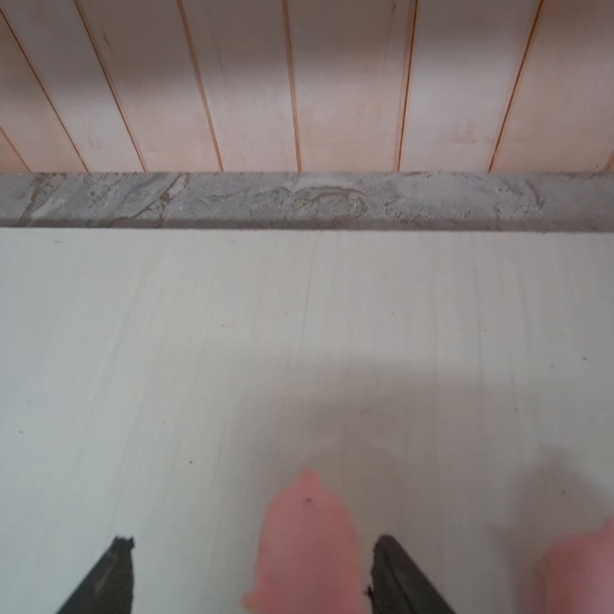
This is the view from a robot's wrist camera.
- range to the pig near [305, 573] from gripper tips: 2.4 cm.
